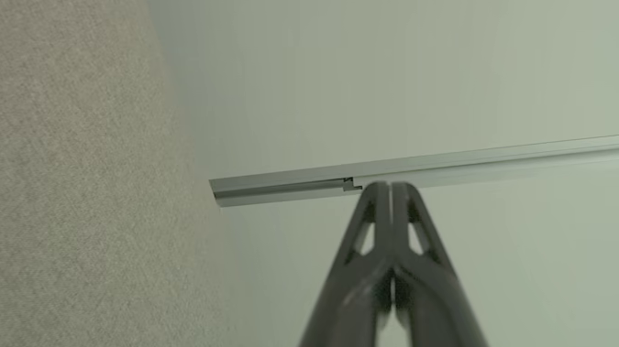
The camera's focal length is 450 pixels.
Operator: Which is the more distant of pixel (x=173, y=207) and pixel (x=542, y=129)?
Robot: pixel (x=542, y=129)
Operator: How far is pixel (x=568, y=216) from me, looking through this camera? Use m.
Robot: 0.771
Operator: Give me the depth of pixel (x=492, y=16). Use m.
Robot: 0.583
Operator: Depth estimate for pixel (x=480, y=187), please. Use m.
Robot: 0.752
